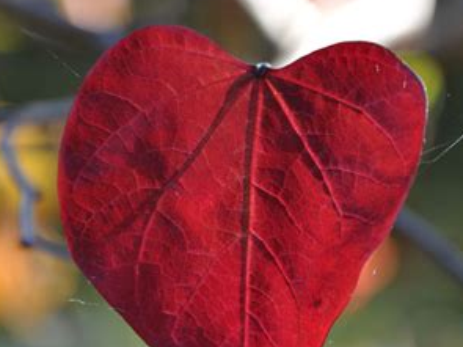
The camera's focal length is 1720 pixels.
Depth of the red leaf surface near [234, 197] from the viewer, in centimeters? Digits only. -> 35.7
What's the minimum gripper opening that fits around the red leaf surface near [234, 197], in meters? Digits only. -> 0.074
